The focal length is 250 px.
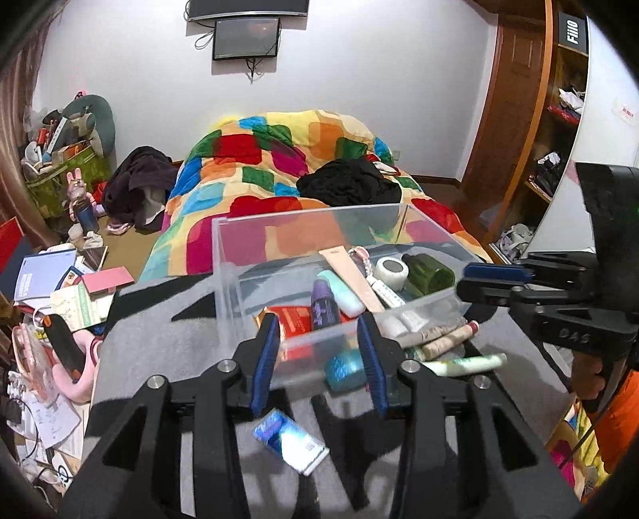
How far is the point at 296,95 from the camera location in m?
1.397

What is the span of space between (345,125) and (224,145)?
45.7cm

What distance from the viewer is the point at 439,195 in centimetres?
203.9

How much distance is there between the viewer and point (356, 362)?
0.170 m

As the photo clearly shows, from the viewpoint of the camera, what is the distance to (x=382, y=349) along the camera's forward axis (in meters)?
0.086

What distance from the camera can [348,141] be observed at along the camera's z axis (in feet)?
2.810

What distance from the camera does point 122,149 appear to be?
47.00 inches

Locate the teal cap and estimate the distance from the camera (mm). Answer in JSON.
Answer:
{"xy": [344, 369], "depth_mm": 166}

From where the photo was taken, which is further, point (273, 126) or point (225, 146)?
point (273, 126)

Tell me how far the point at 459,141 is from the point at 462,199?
59.8cm

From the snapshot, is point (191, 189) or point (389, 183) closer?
point (191, 189)

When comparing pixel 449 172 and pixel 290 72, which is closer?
pixel 290 72

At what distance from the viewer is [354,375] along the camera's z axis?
16.9cm

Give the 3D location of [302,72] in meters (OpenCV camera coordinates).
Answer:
(-0.114, -1.233, 1.288)

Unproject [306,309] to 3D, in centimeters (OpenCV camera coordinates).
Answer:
(-1.2, 4.8, 22.3)

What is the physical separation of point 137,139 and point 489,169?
288.0 cm

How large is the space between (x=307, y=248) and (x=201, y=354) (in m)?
0.175

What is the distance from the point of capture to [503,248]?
1.268 metres
